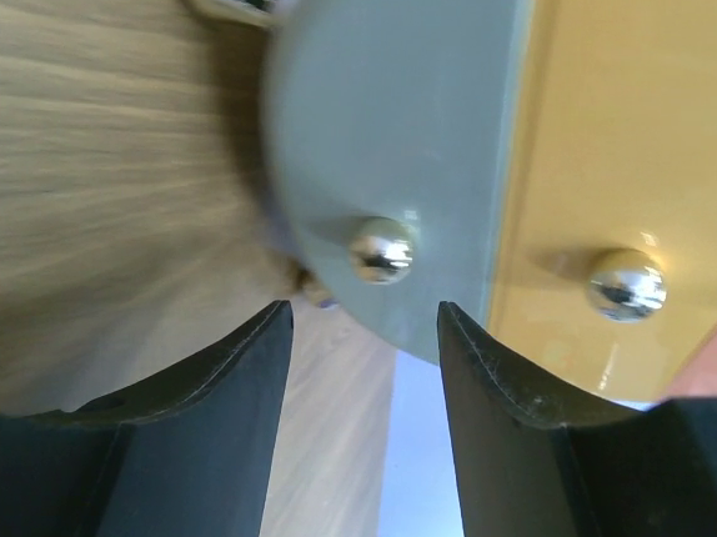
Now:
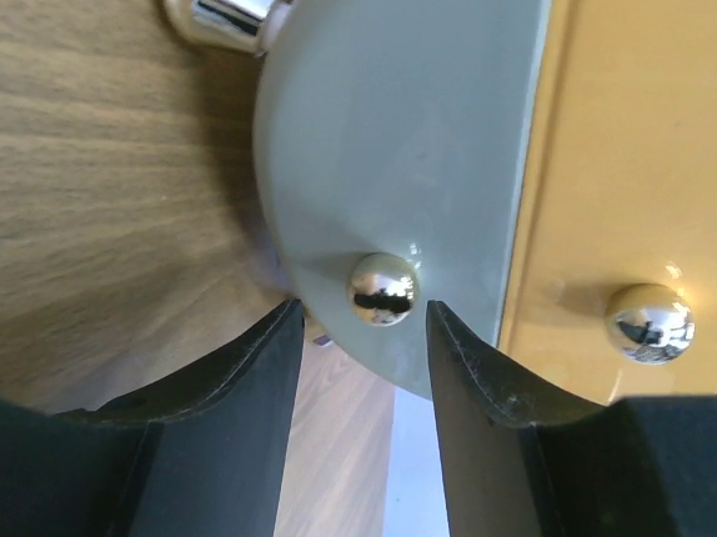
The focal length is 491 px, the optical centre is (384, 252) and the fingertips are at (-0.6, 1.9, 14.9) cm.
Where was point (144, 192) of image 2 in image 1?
[159, 157]
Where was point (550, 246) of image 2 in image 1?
[535, 214]
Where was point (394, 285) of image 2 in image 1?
[392, 247]
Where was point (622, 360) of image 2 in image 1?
[602, 322]
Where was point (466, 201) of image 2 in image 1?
[459, 170]
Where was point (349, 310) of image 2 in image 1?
[351, 271]
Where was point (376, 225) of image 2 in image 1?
[374, 193]
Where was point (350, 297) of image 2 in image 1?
[352, 259]
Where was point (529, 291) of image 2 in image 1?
[516, 256]
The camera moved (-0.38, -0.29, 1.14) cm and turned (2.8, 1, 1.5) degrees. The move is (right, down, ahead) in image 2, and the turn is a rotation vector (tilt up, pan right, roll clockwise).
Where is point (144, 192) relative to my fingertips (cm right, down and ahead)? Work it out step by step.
Match in image 1: (159, 157)
Lens distortion: small
Corrected for the turn = (159, 157) rotated by (-2.8, -1, -1.5) degrees = (148, 187)
Parallax in y = 187 - 192 = -5 px, too small to triangulate
Depth by eye: about 12.9 cm
Right of the camera = (x - centre x) * depth / focal length = (144 - 384) * 12.9 / 491 = -6.3 cm
Down from the camera = (y - centre y) * depth / focal length = (192 - 252) * 12.9 / 491 = -1.6 cm
Offset = (right, down, depth) - fingertips = (-6.3, -1.6, 12.9) - (-0.6, 1.9, 14.9) = (-5.7, -3.5, -2.0) cm
Between the fingers? no
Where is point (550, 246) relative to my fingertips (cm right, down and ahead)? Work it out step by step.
Match in image 1: (535, 214)
Lens distortion: small
Corrected for the turn = (535, 214) rotated by (-2.8, -1, -1.5) degrees = (525, 234)
Parallax in x = 525 - 550 = -25 px
Pixels from centre = 525 - 384 = 141 px
Depth = (focal length * move right - pixels from centre * move ahead) / parallax = (491 * (-0.38) - 141 * 1.14) / (-25) = (-186.58 - 160.74) / (-25) = -347.32 / (-25) = 13.9 cm
Right of the camera = (x - centre x) * depth / focal length = (550 - 384) * 13.9 / 491 = 4.7 cm
Down from the camera = (y - centre y) * depth / focal length = (246 - 252) * 13.9 / 491 = -0.2 cm
Offset = (right, down, depth) - fingertips = (4.7, -0.2, 13.9) - (-0.6, 1.9, 14.9) = (5.3, -2.1, -1.0) cm
Between the fingers? no
